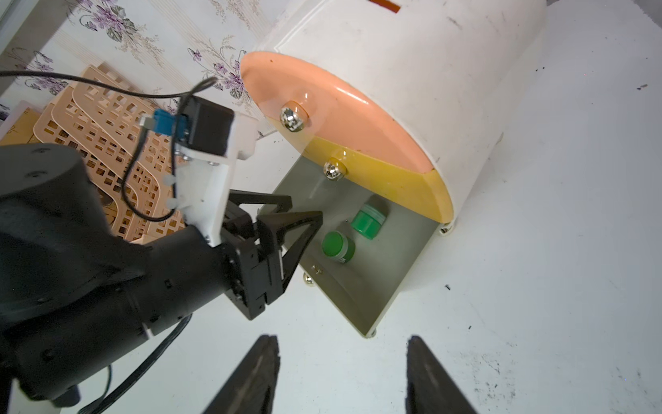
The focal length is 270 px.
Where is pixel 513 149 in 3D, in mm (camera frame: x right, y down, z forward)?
(223, -66, 325)

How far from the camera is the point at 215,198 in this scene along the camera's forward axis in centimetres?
19.7

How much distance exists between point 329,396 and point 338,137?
284mm

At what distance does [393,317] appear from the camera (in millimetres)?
323

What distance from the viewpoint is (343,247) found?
34.2 centimetres

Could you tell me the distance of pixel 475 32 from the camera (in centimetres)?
16.8

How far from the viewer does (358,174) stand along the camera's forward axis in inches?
10.65

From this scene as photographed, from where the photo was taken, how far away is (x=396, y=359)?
306mm

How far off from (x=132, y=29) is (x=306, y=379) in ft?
1.950

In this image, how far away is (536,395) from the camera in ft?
0.786

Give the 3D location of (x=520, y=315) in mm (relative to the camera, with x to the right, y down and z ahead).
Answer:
(185, 98, 264)

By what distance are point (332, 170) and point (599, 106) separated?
31.0 cm

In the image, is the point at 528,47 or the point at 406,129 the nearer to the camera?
the point at 406,129

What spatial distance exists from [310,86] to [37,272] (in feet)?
0.561

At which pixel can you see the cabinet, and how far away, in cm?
[426,61], 16.0 cm

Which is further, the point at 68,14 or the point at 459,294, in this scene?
the point at 68,14

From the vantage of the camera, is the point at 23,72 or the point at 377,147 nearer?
the point at 377,147

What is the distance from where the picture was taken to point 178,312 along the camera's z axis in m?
0.193
